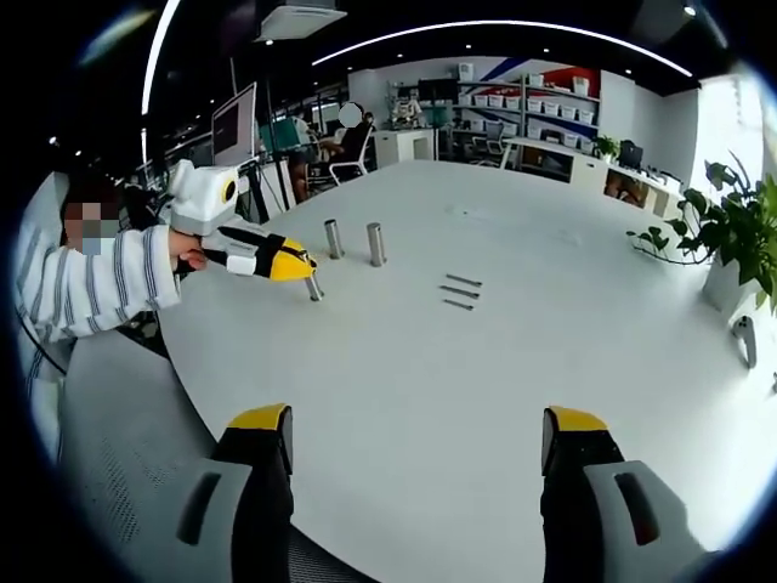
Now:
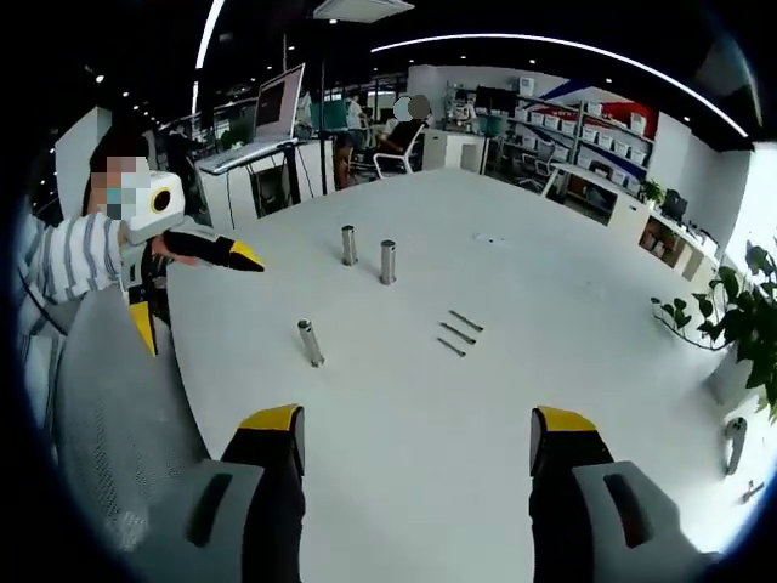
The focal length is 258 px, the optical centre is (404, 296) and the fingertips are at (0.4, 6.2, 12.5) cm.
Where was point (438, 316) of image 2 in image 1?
[437, 281]
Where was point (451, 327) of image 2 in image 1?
[451, 288]
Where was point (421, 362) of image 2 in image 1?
[433, 323]
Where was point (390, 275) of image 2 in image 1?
[380, 256]
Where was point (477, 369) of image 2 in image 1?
[485, 322]
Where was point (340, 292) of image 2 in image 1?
[336, 281]
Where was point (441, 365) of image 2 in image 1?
[451, 322]
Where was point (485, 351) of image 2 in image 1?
[488, 304]
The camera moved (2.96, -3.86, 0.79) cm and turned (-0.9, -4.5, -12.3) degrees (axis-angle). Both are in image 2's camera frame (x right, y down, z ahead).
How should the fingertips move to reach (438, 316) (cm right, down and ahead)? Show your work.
Match in image 1: (437, 281)
Lens distortion: small
With the camera's turn undone = (437, 281) rotated by (0.9, 4.5, 12.3) degrees = (461, 286)
Parallax in y = 286 - 316 = -30 px
Pixels from centre = 286 - 296 = -10 px
Depth = (focal length * move down - pixels from centre * move ahead) / parallax = (258 * (-3.86) - (-10) * 0.79) / (-30) = (-995.88 - (-7.9)) / (-30) = -987.98 / (-30) = 32.9 cm
Right of the camera = (x - centre x) * depth / focal length = (438 - 404) * 32.9 / 258 = 4.3 cm
Down from the camera = (y - centre y) * depth / focal length = (316 - 296) * 32.9 / 258 = 2.6 cm
Offset = (right, down, depth) - fingertips = (4.3, 2.6, 32.9) - (0.4, 6.2, 12.5) = (3.9, -3.6, 20.4) cm
Between the fingers? no
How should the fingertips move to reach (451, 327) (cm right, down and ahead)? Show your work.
Match in image 1: (451, 288)
Lens distortion: small
With the camera's turn undone = (451, 288) rotated by (0.9, 4.5, 12.3) degrees = (473, 296)
Parallax in y = 296 - 327 = -31 px
Pixels from centre = 296 - 296 = 0 px
Depth = (focal length * move down - pixels from centre * move ahead) / parallax = (258 * (-3.86) - 0 * 0.79) / (-31) = (-995.88 - 0) / (-31) = -995.88 / (-31) = 32.1 cm
Right of the camera = (x - centre x) * depth / focal length = (451 - 404) * 32.1 / 258 = 5.8 cm
Down from the camera = (y - centre y) * depth / focal length = (327 - 296) * 32.1 / 258 = 3.9 cm
Offset = (right, down, depth) - fingertips = (5.8, 3.9, 32.1) - (0.4, 6.2, 12.5) = (5.4, -2.3, 19.6) cm
Between the fingers? no
